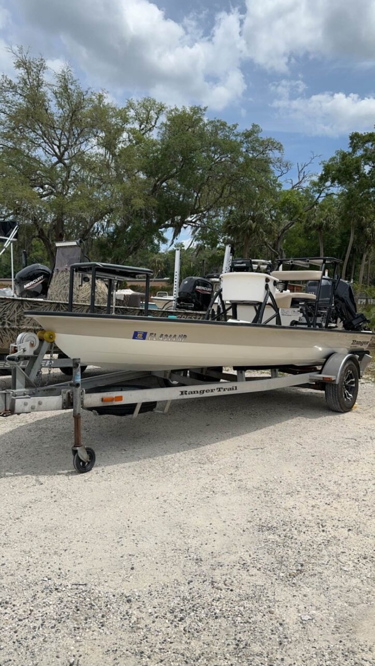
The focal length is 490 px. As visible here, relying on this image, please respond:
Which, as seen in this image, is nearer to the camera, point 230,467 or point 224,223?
point 230,467

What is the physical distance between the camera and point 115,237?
24.5m

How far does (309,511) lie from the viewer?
3.66 meters

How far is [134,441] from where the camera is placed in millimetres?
5323

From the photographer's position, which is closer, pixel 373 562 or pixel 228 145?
pixel 373 562

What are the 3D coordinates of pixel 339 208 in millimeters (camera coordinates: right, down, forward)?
(11704, -9617, 37840)

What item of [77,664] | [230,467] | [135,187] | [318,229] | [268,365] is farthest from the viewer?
[318,229]

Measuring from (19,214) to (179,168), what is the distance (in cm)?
834

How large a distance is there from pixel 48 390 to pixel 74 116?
2080cm

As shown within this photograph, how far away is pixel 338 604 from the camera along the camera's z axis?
2599mm

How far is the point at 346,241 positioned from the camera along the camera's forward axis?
45.7 m

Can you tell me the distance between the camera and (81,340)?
439cm

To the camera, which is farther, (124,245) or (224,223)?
(224,223)

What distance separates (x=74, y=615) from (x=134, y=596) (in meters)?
0.32

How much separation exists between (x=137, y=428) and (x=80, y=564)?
9.79 feet

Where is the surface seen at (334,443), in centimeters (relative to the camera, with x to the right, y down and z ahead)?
(159, 119, 536)

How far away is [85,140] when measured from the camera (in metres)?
23.0

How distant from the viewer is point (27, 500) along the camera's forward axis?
3723mm

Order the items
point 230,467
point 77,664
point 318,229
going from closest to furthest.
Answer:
point 77,664 < point 230,467 < point 318,229

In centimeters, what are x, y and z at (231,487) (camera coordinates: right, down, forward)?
(36, 126, 406)

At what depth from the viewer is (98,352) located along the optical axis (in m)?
4.53

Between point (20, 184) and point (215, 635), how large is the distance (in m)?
20.8

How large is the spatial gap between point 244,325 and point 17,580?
3.23 meters
